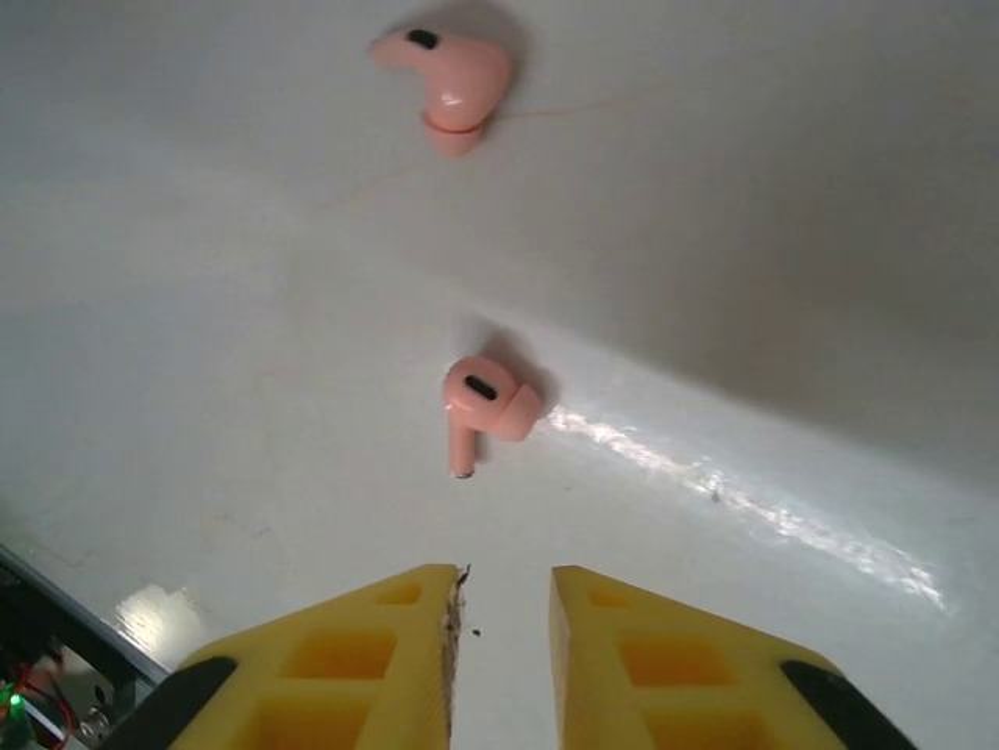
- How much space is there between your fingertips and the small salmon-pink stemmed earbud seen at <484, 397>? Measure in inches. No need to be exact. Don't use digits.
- Two inches.
